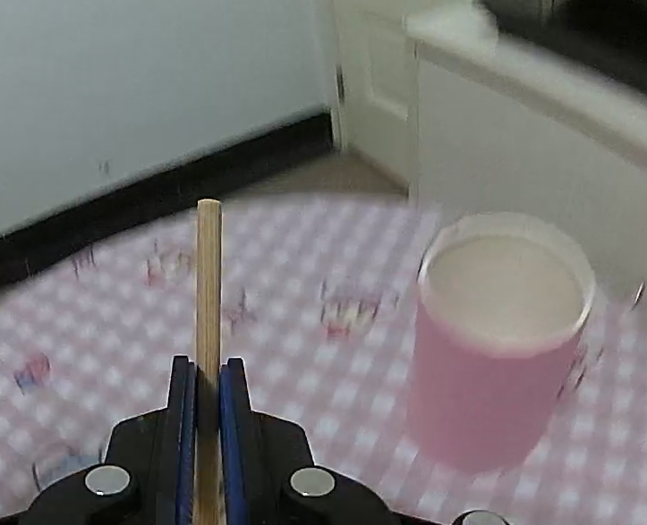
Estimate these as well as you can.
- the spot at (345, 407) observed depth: 31.6 centimetres
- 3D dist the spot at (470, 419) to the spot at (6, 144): 154.9 centimetres
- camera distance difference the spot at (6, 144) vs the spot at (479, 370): 116.3 centimetres
